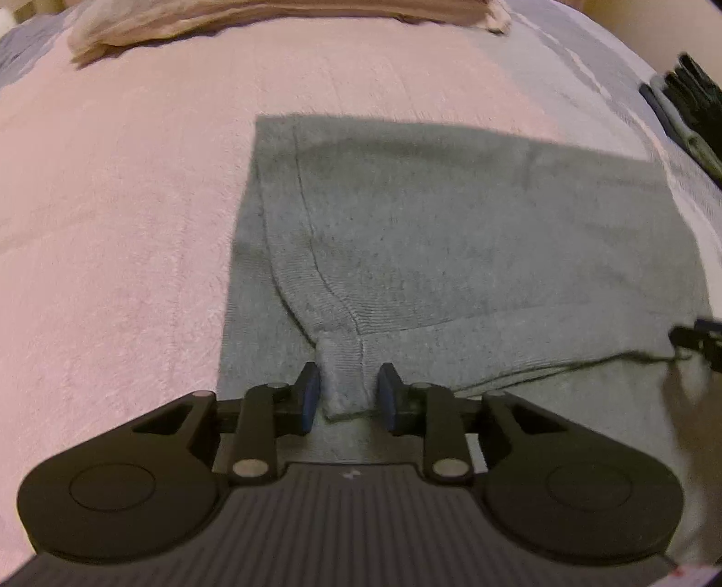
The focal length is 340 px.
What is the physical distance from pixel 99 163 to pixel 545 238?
1.093ft

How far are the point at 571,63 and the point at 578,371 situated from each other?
21.10 inches

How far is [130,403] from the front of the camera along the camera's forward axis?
0.422 feet

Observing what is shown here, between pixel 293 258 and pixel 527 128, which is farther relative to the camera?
pixel 527 128

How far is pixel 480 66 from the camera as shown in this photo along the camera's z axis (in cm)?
31.3

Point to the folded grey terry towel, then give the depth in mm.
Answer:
(452, 244), 188 mm

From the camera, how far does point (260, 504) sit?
0.166 feet

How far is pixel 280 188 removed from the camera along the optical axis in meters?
0.194

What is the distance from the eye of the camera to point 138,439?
0.061m

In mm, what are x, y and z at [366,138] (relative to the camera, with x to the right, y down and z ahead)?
(4, -106, 219)

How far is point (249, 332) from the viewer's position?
0.154 m

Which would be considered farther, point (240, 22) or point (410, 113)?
point (240, 22)

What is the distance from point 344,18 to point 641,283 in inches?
17.95

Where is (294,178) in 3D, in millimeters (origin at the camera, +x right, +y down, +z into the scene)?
(-41, -70, 198)

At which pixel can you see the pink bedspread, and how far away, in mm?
(108, 203), 181 mm

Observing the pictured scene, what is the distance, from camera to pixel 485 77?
301 millimetres

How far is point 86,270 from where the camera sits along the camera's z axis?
0.156m

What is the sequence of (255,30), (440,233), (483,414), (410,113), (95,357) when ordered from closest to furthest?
(483,414)
(95,357)
(440,233)
(410,113)
(255,30)

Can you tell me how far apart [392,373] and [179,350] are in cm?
9.9
